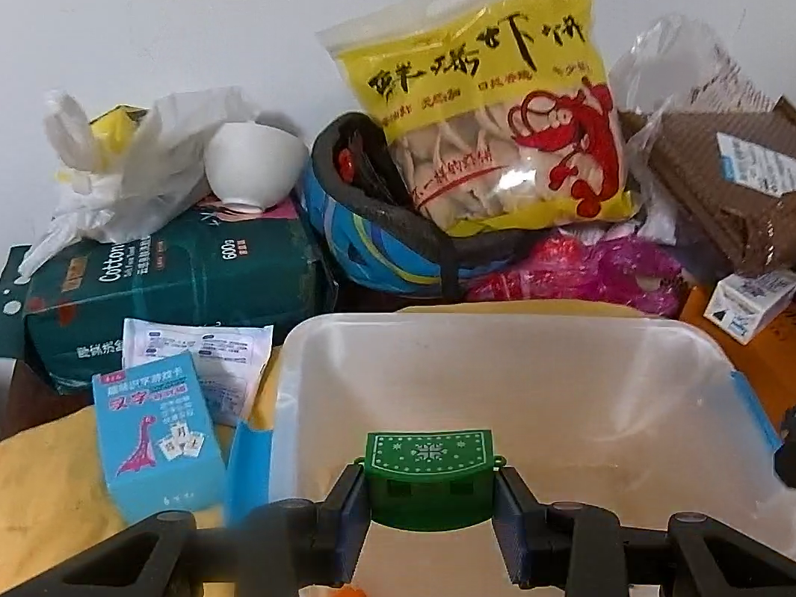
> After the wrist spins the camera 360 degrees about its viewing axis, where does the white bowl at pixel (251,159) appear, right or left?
left
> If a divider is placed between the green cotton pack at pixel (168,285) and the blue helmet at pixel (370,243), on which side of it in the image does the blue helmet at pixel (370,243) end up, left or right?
right
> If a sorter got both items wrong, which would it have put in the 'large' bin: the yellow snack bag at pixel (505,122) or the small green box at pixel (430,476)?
the small green box
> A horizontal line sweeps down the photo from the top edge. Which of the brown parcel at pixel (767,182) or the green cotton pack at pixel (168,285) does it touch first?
the brown parcel
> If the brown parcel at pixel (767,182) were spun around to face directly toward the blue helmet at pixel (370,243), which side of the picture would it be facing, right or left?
left
